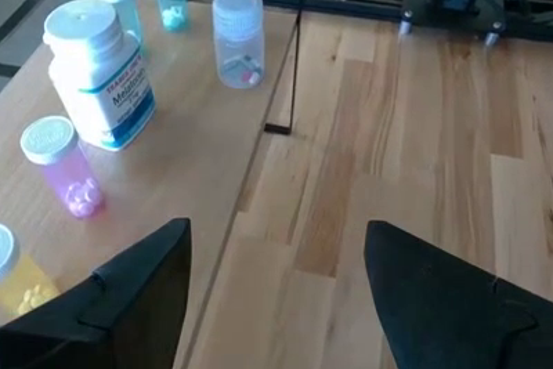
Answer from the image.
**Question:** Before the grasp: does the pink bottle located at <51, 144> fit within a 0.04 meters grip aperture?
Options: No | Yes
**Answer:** Yes

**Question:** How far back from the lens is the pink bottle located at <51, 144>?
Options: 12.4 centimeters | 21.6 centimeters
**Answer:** 21.6 centimeters

